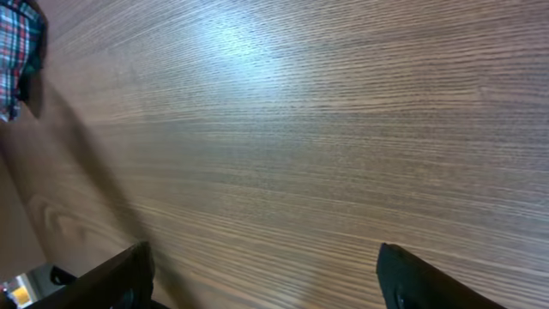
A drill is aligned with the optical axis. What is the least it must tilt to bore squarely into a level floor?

36 degrees.

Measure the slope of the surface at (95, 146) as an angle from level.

0 degrees.

